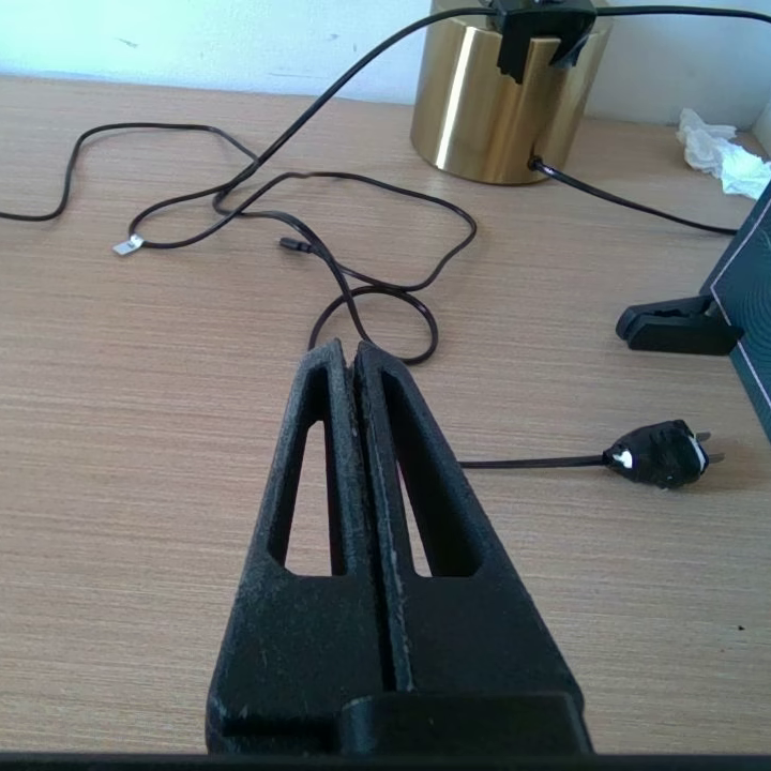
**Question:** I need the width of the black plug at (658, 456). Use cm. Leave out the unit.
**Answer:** 4.1

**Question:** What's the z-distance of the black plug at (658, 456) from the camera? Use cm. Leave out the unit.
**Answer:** 31.9

